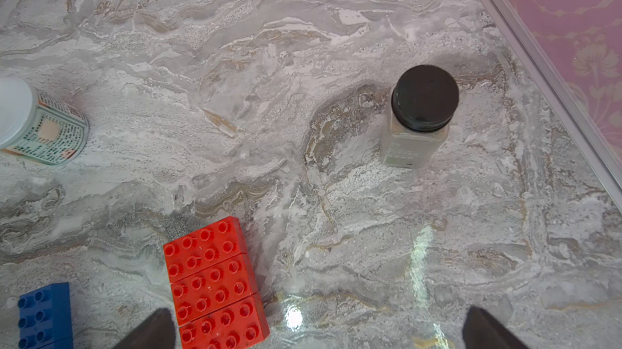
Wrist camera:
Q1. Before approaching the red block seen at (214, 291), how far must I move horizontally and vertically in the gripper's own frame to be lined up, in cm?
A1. Left 8 cm and down 11 cm

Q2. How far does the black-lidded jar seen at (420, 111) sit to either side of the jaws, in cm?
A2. Right 7 cm

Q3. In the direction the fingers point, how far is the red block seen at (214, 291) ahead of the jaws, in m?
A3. 0.11 m

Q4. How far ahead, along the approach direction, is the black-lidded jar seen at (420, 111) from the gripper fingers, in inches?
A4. 5 in

